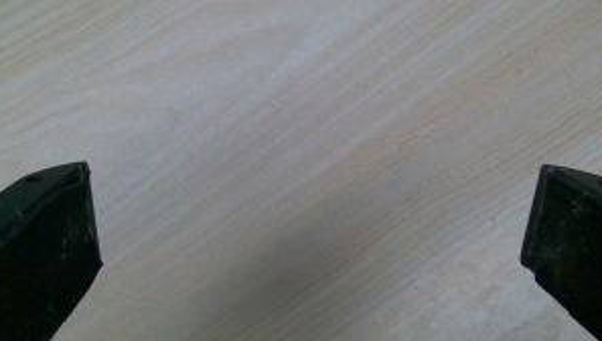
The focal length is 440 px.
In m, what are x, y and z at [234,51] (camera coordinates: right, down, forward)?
(-0.026, -0.045, 0.168)

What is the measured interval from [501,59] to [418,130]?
44 millimetres

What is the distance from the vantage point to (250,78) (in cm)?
16.6

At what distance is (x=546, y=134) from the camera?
16.6cm

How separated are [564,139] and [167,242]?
0.489 feet

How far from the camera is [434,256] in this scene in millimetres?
155

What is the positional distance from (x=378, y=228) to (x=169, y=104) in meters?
0.089

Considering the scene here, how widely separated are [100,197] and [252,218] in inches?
2.17

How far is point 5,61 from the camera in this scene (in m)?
0.163

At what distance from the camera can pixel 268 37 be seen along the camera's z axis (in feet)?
0.556

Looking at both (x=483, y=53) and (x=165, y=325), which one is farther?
(x=483, y=53)

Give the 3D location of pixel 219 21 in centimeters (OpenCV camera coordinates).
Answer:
(-3.2, -5.8, 17.0)

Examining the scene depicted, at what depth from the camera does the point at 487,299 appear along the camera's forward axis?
0.153 m

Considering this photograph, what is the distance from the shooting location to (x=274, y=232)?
0.506 ft

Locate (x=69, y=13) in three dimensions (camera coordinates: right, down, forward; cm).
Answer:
(-9.1, -6.2, 16.8)

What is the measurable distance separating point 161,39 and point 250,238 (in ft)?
0.274

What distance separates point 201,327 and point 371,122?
0.094 metres

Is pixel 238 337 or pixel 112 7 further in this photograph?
pixel 112 7

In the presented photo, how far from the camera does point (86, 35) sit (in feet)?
0.547

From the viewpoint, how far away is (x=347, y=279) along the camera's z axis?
15.2cm
